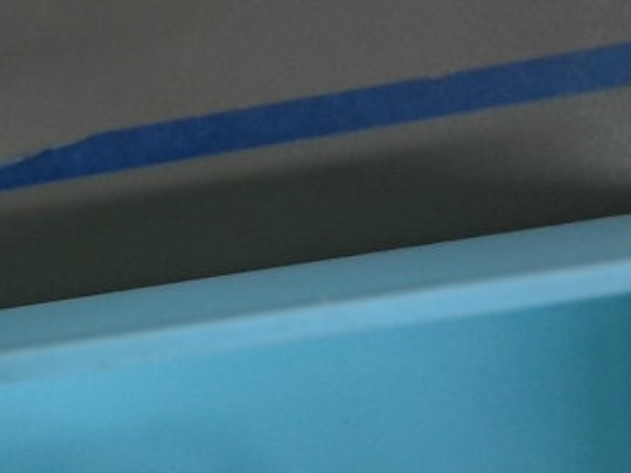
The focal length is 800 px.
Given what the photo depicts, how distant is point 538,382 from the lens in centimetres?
21.0

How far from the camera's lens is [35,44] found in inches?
7.81

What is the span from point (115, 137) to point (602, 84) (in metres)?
0.122

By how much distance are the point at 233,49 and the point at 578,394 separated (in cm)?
12.4

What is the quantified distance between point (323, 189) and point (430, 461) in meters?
0.076

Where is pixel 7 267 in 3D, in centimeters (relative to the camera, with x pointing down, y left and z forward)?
(0.8, 8.1, 20.4)

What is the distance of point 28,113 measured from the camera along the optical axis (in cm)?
20.0

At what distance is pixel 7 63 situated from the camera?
0.198 metres

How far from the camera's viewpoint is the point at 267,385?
203 mm

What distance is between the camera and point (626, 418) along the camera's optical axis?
214 millimetres

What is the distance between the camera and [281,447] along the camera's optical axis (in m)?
0.206

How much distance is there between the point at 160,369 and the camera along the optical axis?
7.86 inches

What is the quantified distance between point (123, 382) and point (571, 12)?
0.144 meters

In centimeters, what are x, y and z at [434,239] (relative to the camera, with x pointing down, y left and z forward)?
(0.1, -3.0, 21.2)

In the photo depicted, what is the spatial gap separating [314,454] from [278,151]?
0.079 m

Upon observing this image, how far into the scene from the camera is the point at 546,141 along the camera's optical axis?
0.692 feet

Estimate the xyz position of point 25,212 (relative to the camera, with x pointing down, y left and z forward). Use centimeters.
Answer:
(-0.7, 7.5, 20.2)
